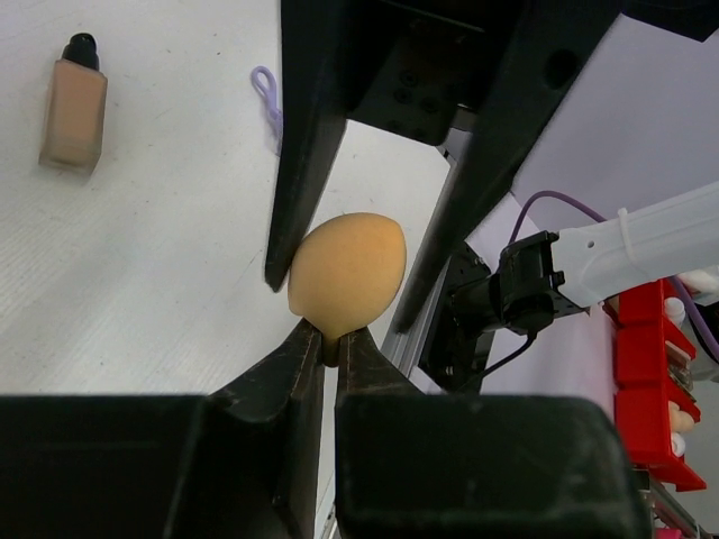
From this vantage point, how far off is the bottle near (x=73, y=112) (centimetres)?
28.5 centimetres

Work out whether the sponge near (x=346, y=275) or the spot at (x=126, y=69) is the more distant one.
the spot at (x=126, y=69)

depth of the spot at (x=196, y=311)
Give it in centimetres.
33.0 centimetres

